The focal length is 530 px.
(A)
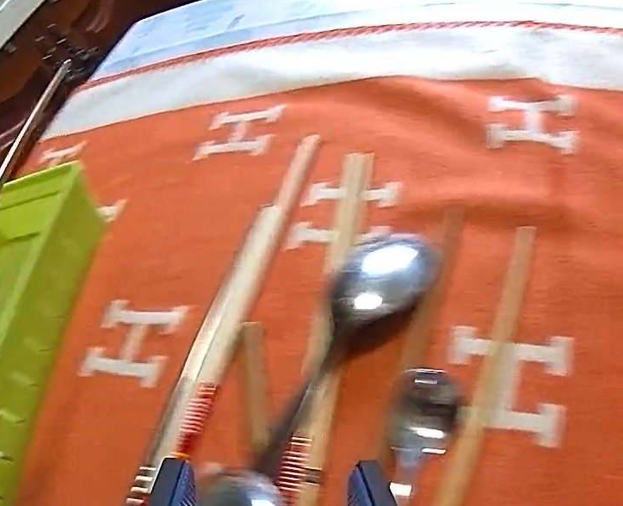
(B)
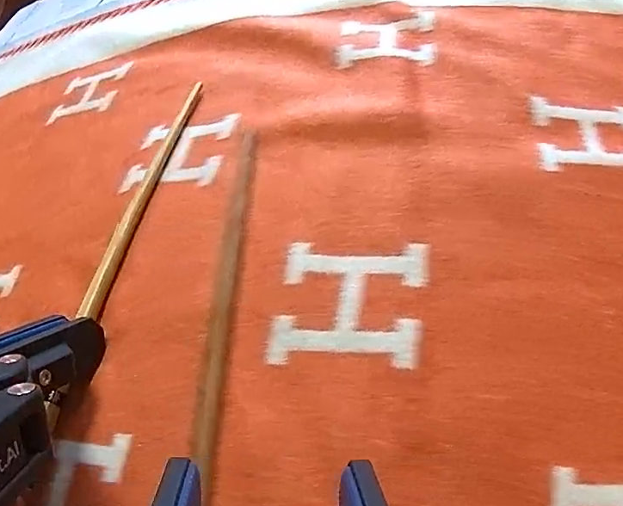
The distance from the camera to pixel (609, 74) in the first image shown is 27 cm.
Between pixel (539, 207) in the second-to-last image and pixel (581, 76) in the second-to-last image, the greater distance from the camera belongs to pixel (581, 76) in the second-to-last image.
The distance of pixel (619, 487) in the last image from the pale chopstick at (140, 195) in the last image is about 21 cm.
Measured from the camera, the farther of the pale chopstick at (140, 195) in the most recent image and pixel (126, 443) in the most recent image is the pale chopstick at (140, 195) in the most recent image.
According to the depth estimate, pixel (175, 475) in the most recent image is 11 cm from the camera.
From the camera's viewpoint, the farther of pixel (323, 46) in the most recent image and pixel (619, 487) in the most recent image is pixel (323, 46) in the most recent image.
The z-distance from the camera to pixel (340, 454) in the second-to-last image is 19 cm.
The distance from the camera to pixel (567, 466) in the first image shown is 16 cm.
